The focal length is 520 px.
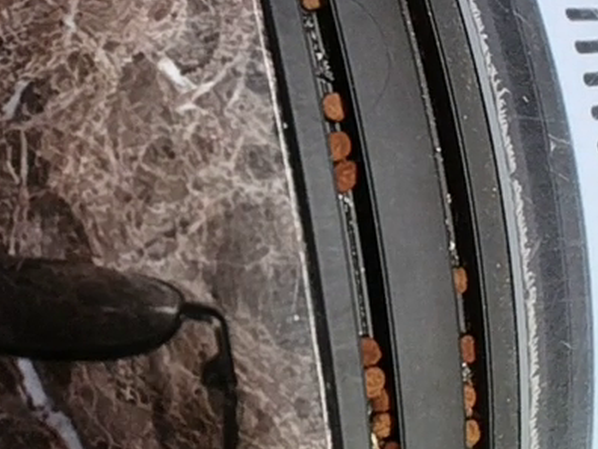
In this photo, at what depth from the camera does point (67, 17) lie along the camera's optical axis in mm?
120

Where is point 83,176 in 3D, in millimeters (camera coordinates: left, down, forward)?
(54, -12, 122)

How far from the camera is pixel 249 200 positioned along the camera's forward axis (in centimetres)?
13.0

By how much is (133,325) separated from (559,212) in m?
0.12

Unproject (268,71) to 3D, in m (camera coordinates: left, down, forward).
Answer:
(0.008, -0.040, 0.131)

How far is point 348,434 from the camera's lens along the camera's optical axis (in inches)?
5.35

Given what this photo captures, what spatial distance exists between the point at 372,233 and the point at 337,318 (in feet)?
0.08

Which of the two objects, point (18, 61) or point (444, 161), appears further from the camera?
point (444, 161)

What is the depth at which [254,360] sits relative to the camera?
0.428 ft

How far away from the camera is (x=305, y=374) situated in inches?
5.24

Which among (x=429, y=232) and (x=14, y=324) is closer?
(x=14, y=324)

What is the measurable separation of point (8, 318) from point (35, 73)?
0.210 feet

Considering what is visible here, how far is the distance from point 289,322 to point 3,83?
0.10 meters

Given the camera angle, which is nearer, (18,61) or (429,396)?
(18,61)

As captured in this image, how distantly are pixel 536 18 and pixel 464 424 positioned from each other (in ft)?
0.41

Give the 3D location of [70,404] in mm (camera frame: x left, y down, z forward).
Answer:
(58, 48, 121)

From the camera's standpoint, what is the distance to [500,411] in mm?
144

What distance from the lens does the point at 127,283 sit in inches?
4.83

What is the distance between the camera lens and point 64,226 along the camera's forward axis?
0.396 feet

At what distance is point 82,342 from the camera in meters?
0.12

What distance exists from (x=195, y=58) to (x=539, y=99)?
10.1cm
